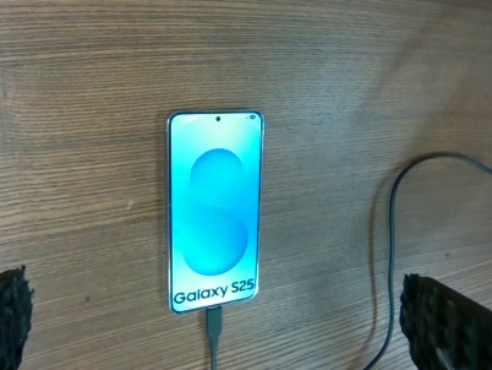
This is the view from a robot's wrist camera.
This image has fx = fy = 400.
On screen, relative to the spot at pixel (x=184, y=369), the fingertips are higher.
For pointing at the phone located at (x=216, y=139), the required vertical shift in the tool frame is down.
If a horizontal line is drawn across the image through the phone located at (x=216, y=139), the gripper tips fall below it.
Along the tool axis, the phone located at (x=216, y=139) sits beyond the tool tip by 0.18 m.
